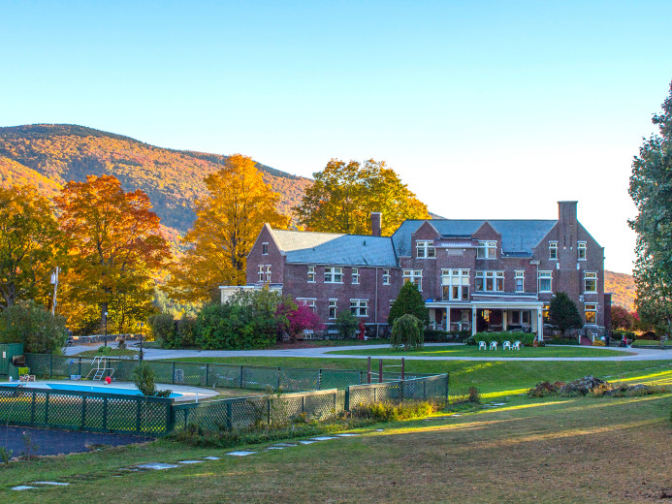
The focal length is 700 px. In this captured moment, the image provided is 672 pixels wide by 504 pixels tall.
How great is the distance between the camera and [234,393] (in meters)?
26.9

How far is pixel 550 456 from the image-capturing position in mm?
12840

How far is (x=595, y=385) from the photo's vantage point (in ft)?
81.4

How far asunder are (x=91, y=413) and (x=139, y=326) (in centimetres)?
5177

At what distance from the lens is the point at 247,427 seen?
16.7 metres

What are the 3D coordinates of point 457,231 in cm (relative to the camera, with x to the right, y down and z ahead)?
(1030, -177, 6017)

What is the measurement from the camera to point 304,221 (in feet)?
243

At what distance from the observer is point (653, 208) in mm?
16368

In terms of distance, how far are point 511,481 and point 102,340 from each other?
4997cm

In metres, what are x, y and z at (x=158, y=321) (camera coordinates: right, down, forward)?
(-12.50, 4.88, 49.34)

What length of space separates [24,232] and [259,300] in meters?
19.9

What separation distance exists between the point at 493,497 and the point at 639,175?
1059 cm

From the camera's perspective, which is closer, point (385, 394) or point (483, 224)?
point (385, 394)

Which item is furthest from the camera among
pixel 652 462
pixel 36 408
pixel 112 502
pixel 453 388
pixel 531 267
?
pixel 531 267

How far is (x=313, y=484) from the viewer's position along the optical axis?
10862 millimetres

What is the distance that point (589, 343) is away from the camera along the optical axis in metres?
54.7

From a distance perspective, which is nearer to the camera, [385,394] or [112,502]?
[112,502]

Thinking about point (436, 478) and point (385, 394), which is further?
point (385, 394)

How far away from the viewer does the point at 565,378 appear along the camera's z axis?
1310 inches

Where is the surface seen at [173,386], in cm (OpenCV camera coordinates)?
(-696, 574, 2993)

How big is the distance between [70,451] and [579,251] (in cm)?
5088

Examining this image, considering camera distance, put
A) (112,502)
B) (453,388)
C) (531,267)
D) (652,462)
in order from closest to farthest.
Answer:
1. (112,502)
2. (652,462)
3. (453,388)
4. (531,267)

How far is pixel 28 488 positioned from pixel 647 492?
9.19 m
